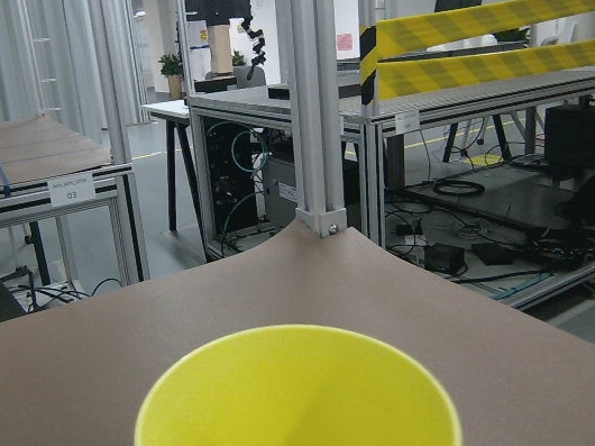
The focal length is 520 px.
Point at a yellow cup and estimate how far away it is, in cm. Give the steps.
Pixel: (394, 407)
Edge pixels: (154, 385), (440, 385)
Apparent size = 440 − 154 = 286 px
True size ≈ 9.4 cm
Depth = focal length × true size / apparent size = 520 × 9.4 / 286 = 17.1 cm
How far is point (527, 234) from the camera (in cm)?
221.3
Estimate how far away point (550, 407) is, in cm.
25.0
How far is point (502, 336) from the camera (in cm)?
30.7
